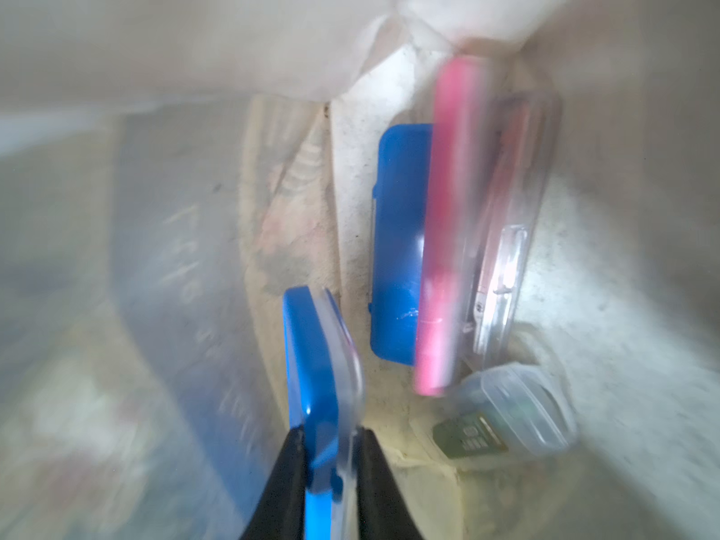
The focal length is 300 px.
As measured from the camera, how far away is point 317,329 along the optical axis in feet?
0.317

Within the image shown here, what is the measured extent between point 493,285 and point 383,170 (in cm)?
8.9

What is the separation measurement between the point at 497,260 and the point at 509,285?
15 mm

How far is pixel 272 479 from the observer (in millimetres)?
70

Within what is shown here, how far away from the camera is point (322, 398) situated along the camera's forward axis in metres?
0.083

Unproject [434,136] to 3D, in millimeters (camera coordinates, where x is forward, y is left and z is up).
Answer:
(151, -36, 61)

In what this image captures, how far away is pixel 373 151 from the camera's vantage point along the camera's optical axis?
0.645 feet

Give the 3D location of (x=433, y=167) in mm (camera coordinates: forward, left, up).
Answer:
(155, -36, 48)

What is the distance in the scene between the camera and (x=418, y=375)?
0.194m

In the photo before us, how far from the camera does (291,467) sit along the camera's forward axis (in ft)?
0.240

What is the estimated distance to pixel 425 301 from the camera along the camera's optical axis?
0.177 m

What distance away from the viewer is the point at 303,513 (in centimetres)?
7.2

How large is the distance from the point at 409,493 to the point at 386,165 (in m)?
0.219

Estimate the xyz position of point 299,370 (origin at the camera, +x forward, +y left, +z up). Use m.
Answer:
(0.089, 0.018, -0.028)

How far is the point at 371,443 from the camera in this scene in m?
0.085
